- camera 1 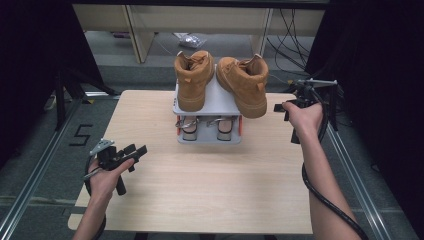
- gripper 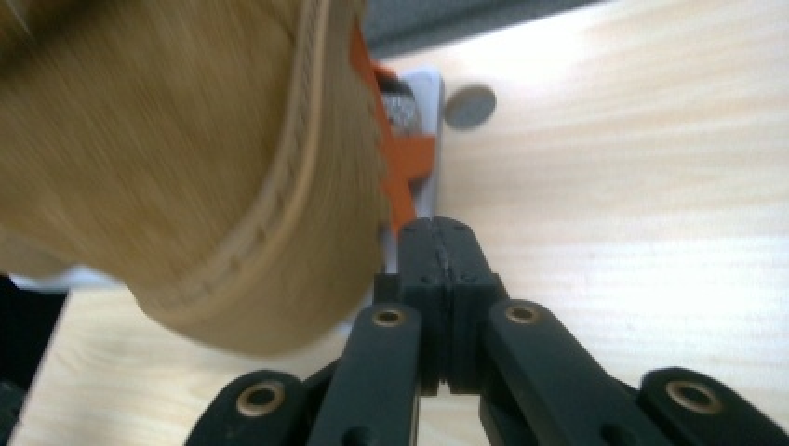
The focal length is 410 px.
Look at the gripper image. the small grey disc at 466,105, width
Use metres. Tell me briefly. About 0.049 m.
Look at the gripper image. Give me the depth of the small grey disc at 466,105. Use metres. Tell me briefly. Depth: 0.363 m.
